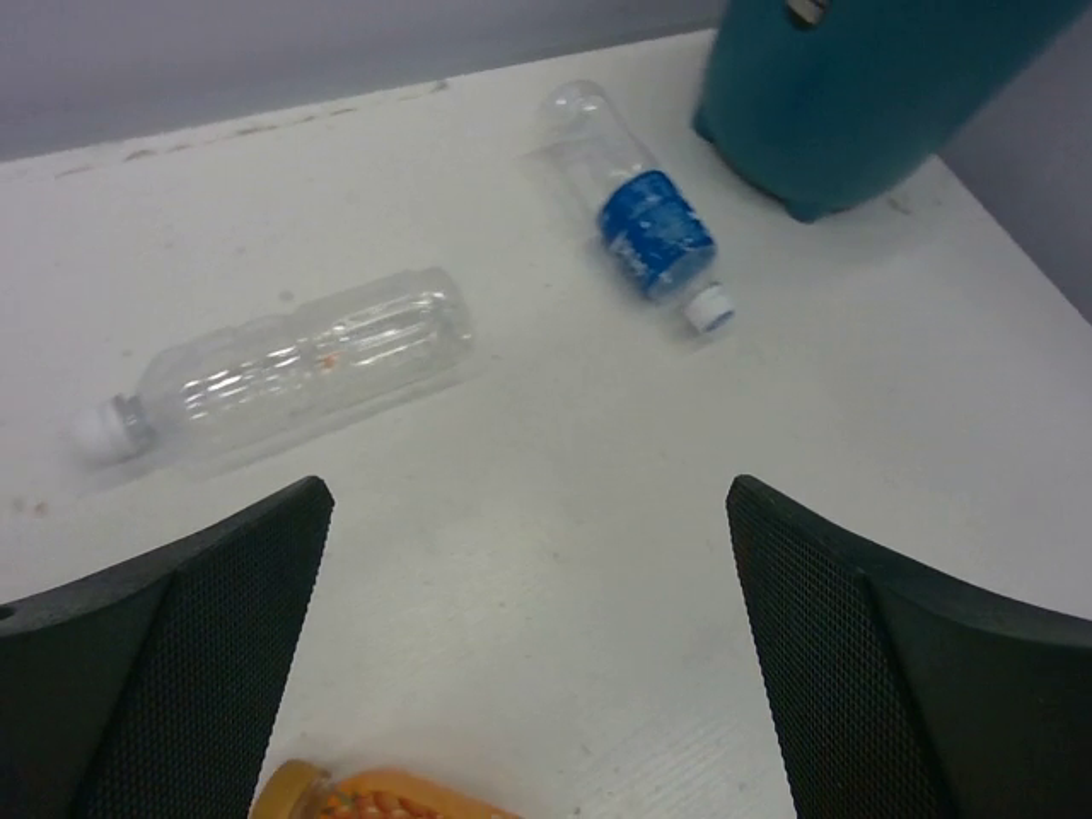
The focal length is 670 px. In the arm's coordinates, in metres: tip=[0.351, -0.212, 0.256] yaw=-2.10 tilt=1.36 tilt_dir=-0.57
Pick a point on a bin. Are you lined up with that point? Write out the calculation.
Bin: at (853, 87)
Where the gripper would land if it went straight down: (443, 680)
Error right in the picture ≈ 0.237 m
Error up in the picture ≈ 0.363 m
Picture right, in the arm's axes = (cos(yaw), sin(yaw)) = (cos(-2.10), sin(-2.10)) = (-0.505, -0.863)
Picture up, in the arm's axes = (-sin(yaw), cos(yaw)) = (0.863, -0.505)
Move = error right × picture right + error up × picture up = 0.237 × (-0.505, -0.863) + 0.363 × (0.863, -0.505) = (0.194, -0.388) m
Goal = tip + move = (0.351, -0.212) + (0.194, -0.388) = (0.545, -0.600) m
Length of the move = √(0.194² + (-0.388)²) = 0.434 m
Lined up (within 0.02 m)? 0.434 ≥ 0.02, so no
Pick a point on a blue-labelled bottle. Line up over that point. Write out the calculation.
Blue-labelled bottle: at (647, 231)
Where the gripper would land if it went straight down: (443, 680)
Error right in the picture ≈ 0.111 m
Error up in the picture ≈ 0.282 m
Picture right, in the arm's axes = (cos(yaw), sin(yaw)) = (cos(-2.10), sin(-2.10)) = (-0.505, -0.863)
Picture up, in the arm's axes = (-sin(yaw), cos(yaw)) = (0.863, -0.505)
Move = error right × picture right + error up × picture up = 0.111 × (-0.505, -0.863) + 0.282 × (0.863, -0.505) = (0.187, -0.238) m
Goal = tip + move = (0.351, -0.212) + (0.187, -0.238) = (0.538, -0.450) m
Length of the move = √(0.187² + (-0.238)²) = 0.303 m
Lined up before the move (within 0.02 m)? 0.303 ≥ 0.02, so no
